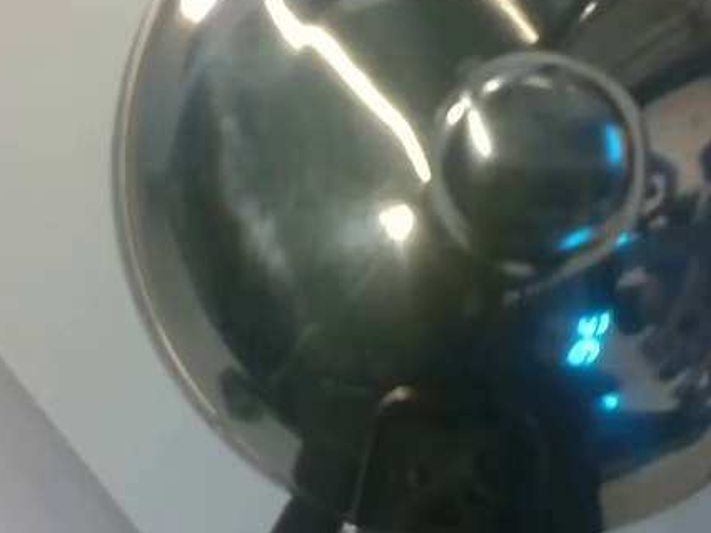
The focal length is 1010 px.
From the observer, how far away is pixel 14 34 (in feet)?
1.079

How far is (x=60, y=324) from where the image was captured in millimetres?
370

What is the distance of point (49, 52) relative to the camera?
0.322 meters

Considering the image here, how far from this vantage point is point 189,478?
354 millimetres

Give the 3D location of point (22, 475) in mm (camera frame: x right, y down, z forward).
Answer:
(-122, 77, 381)

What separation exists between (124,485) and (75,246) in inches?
3.63

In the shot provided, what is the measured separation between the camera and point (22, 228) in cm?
36.3

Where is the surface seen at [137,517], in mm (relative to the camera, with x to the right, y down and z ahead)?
(-80, 92, 378)

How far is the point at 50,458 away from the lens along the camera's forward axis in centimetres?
38.8

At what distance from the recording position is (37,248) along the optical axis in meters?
0.362

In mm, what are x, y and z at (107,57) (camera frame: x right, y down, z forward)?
(-73, -62, 306)

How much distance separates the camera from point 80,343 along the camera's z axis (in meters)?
0.367

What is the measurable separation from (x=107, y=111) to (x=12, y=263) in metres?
0.090

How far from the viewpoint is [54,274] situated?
1.187 ft
